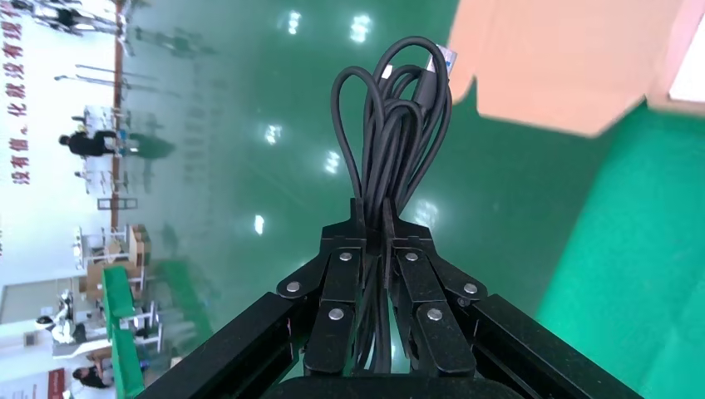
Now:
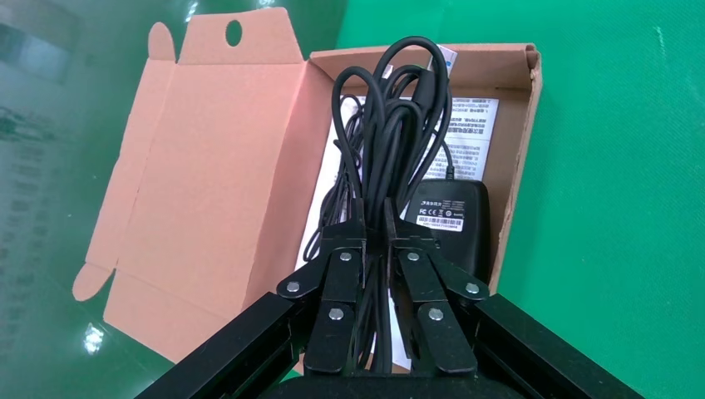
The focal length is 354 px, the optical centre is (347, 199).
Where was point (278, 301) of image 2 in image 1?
on the gripper
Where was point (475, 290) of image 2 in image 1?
on the gripper
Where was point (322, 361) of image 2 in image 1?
on the gripper
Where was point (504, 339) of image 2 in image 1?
on the gripper
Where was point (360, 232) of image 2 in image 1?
on the gripper
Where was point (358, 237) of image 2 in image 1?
on the gripper
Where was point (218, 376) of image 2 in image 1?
on the gripper
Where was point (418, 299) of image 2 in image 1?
on the gripper
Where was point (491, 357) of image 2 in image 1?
on the gripper
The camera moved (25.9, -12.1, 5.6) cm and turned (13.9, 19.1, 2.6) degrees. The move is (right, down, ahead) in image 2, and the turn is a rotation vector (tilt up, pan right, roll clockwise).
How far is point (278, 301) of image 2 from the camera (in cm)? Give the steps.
Match in image 1: it moves with the camera, so can't triangulate
Depth: about 9.8 cm
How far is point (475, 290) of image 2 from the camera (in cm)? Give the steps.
Match in image 1: it moves with the camera, so can't triangulate
Depth: about 10.4 cm
